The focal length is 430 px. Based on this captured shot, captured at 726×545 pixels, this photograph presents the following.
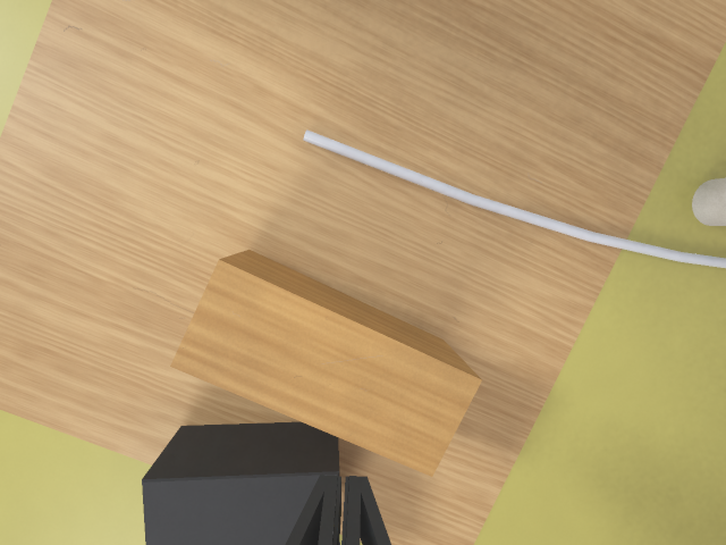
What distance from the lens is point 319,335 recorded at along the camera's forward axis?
0.160 metres

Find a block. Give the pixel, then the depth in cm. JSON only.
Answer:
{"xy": [327, 360], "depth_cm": 16.2}

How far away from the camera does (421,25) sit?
0.676ft

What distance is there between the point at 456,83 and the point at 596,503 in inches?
9.39

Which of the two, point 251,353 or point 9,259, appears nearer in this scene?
point 251,353

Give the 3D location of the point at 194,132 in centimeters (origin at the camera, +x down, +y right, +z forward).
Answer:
(-6.6, -7.9, 20.4)

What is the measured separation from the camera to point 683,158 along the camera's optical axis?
0.733 feet

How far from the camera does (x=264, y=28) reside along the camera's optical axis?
20.1 cm

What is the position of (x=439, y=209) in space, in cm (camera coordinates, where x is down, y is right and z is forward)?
(-3.1, 3.8, 21.7)

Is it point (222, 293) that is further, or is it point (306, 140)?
point (306, 140)

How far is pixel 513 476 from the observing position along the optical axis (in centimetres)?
23.7

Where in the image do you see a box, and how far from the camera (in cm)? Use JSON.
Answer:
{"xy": [235, 483], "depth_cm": 17.5}

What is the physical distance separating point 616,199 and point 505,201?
0.192ft

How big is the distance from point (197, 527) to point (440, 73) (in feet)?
0.746

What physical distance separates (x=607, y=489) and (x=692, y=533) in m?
0.060

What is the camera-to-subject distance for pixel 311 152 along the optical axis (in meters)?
0.209

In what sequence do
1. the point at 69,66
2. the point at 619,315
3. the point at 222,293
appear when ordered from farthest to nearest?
the point at 619,315
the point at 69,66
the point at 222,293

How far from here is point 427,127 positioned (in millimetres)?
212

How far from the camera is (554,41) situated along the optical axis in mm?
211
